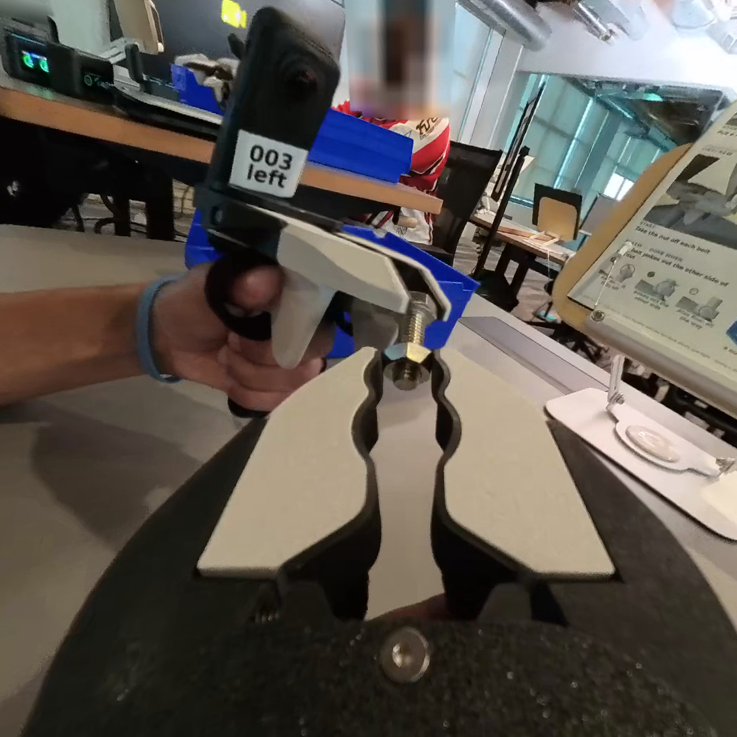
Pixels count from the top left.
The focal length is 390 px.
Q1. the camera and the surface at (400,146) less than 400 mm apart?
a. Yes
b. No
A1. b.

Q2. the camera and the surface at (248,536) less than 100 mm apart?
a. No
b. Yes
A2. b.

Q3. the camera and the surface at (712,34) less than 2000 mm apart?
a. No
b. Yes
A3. a.

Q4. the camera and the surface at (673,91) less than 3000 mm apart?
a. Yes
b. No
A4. b.

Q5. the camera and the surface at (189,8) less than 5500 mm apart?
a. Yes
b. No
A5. a.

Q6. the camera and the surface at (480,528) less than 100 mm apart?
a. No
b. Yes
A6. b.

